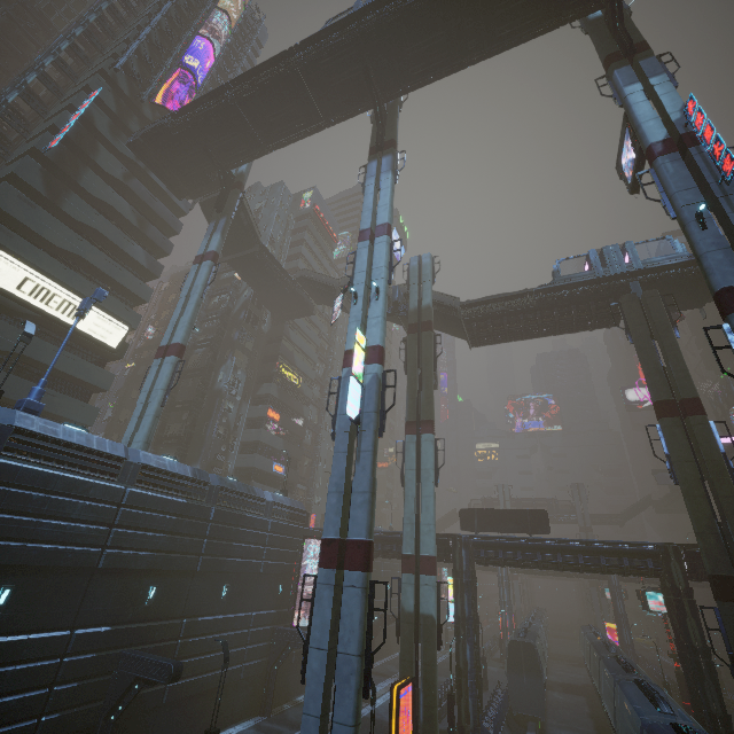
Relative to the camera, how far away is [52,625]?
15.3 metres

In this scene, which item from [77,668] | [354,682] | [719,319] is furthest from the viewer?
[719,319]

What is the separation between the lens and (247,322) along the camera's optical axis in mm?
45594

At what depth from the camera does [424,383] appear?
94.6 ft

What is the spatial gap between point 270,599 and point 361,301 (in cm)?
2310

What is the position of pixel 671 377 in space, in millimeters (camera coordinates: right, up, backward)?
(18525, -663, -22328)

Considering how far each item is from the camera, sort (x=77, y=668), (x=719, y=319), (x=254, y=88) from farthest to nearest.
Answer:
(x=719, y=319) → (x=254, y=88) → (x=77, y=668)

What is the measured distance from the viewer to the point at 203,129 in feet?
104

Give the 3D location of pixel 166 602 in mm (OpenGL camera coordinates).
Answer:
(-10915, -12854, -20016)

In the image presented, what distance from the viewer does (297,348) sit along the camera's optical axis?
173 feet

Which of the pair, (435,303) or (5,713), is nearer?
(5,713)

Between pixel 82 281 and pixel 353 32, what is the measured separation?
89.4ft

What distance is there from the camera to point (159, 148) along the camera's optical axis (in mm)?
33375

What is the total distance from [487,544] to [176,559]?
21.6 meters

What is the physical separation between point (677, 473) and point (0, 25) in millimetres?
89324

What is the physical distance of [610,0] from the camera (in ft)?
72.5

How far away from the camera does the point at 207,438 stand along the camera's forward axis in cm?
3753

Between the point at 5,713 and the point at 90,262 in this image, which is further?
the point at 90,262

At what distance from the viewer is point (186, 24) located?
39.9 metres

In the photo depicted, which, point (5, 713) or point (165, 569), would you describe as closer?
point (5, 713)

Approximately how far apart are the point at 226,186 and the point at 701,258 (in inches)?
1373

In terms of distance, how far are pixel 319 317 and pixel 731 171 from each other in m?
50.7

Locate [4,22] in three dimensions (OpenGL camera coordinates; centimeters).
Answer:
(-4945, 4695, -5000)
